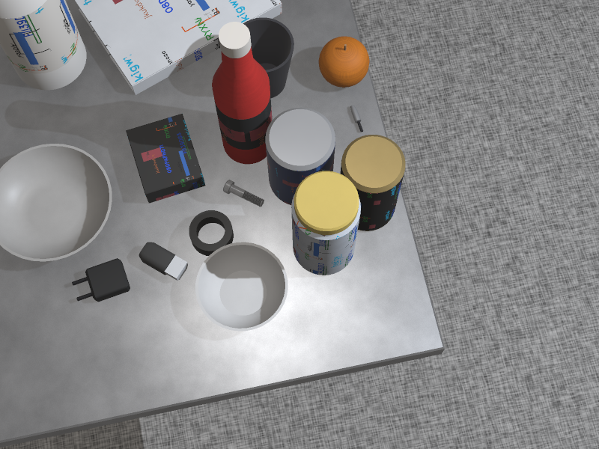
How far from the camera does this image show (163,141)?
1.048 metres

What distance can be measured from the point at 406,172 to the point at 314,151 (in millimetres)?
804

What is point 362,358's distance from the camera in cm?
98.8

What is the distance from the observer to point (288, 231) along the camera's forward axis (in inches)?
40.91

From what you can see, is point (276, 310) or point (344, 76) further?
point (344, 76)

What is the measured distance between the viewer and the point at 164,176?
103.2 centimetres

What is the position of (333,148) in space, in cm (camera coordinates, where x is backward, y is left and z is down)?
(-95.8, -3.6, -8.0)

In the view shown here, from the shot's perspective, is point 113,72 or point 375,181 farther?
point 113,72

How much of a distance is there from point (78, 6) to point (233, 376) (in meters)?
0.495

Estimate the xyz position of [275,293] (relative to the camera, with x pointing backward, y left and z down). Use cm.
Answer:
(-100.1, 2.7, 7.6)

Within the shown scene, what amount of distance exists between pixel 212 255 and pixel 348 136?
22.3 centimetres

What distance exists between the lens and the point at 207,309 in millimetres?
984

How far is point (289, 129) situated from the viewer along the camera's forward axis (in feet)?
3.155

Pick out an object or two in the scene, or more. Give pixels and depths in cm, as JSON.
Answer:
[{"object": "bolt", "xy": [242, 193], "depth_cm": 104.2}]

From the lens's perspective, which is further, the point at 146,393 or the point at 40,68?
the point at 40,68

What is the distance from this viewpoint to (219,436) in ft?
5.133

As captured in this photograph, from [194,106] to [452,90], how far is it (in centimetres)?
82.9

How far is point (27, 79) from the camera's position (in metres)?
1.089
